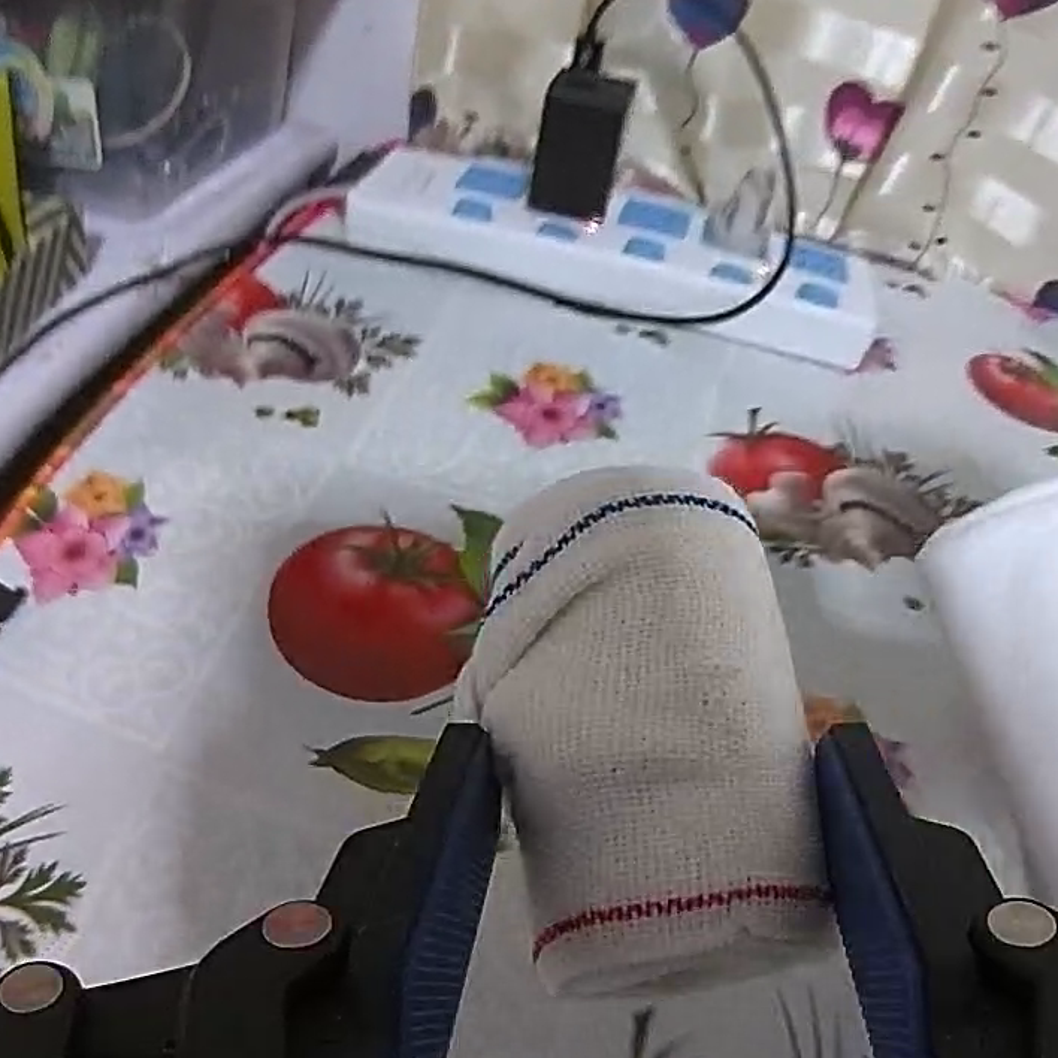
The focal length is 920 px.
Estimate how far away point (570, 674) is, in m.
0.117
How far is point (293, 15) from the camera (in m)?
0.474
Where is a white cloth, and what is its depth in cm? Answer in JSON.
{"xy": [631, 685], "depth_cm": 11.5}
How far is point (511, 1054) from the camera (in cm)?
18.5
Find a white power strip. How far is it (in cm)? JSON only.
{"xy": [647, 260], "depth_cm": 41.2}
